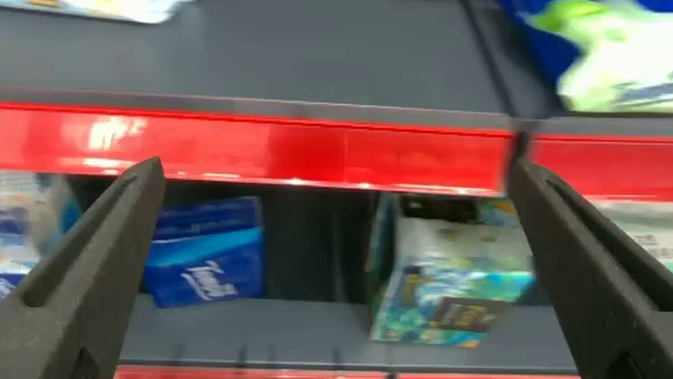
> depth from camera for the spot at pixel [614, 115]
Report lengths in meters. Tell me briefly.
0.276 m, roughly.
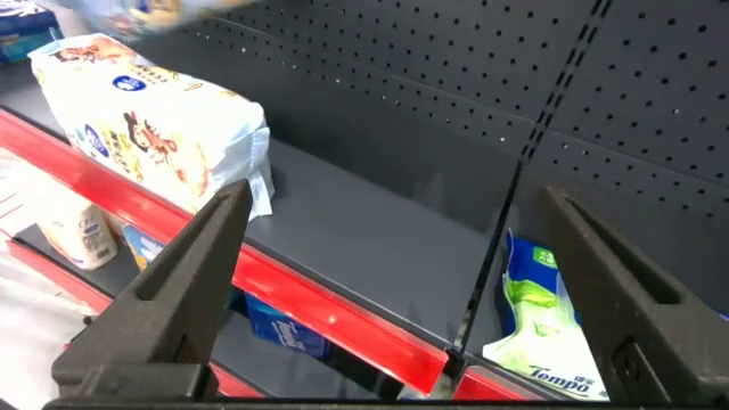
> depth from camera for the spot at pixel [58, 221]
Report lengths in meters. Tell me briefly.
0.706 m, roughly.
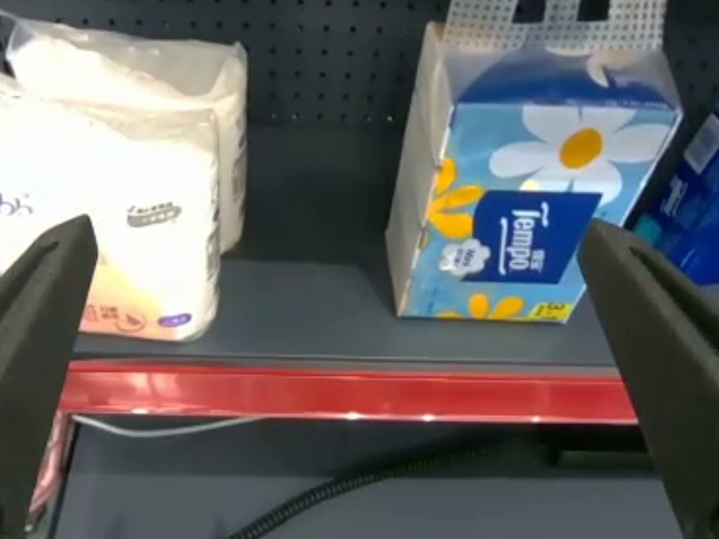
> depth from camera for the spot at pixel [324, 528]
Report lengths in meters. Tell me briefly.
0.782 m, roughly.
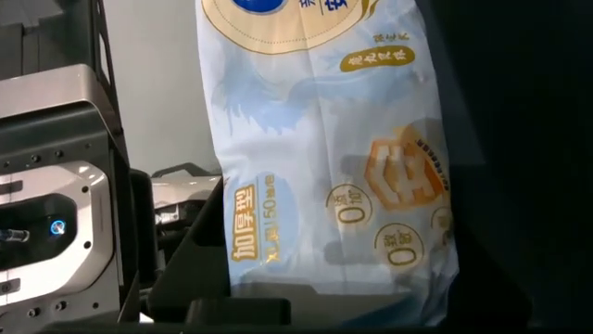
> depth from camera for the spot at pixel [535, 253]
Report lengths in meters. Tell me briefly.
0.163 m, roughly.
